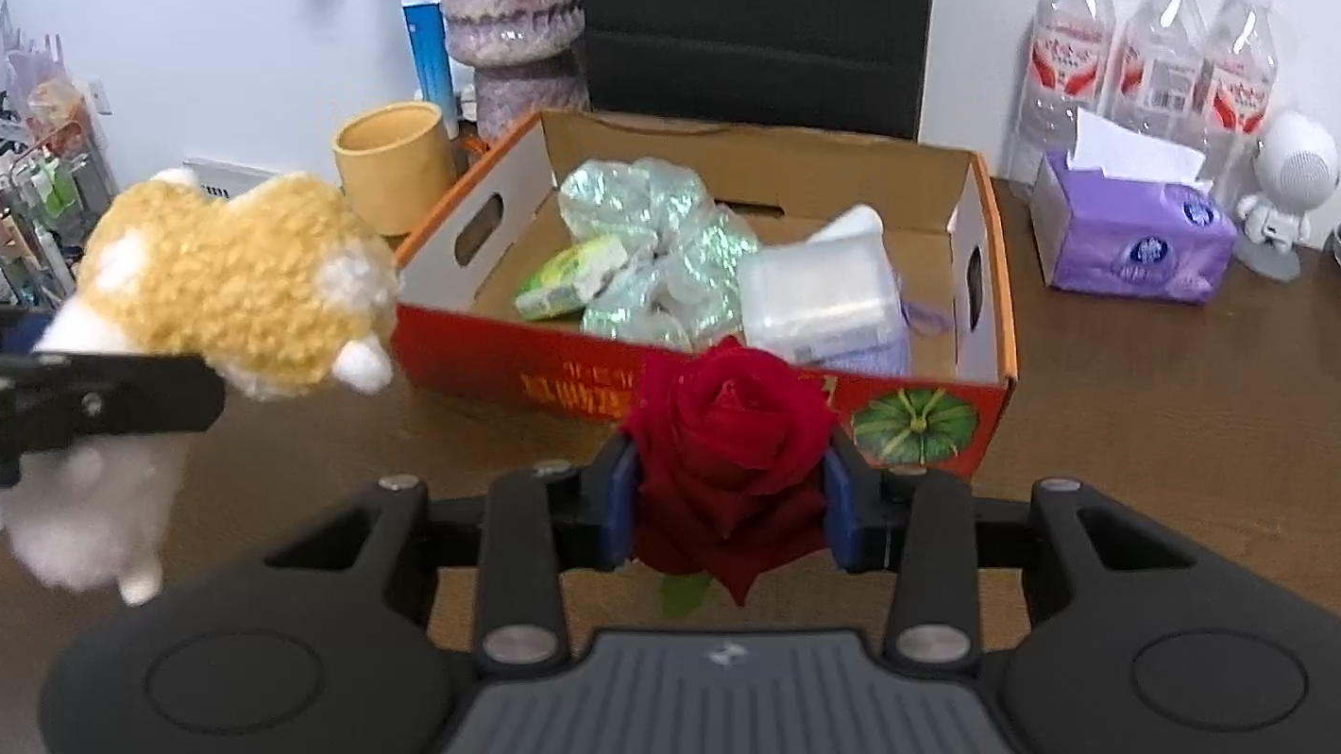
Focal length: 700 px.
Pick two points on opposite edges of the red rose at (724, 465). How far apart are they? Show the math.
Physical size ≈ 4.7 cm
Endpoints: (714, 577), (736, 342)
Size in pixels = √((736 − 714)² + (577 − 342)²) = 236 px
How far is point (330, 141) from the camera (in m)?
0.869
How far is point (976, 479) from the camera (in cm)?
33.6
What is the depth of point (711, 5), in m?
0.470
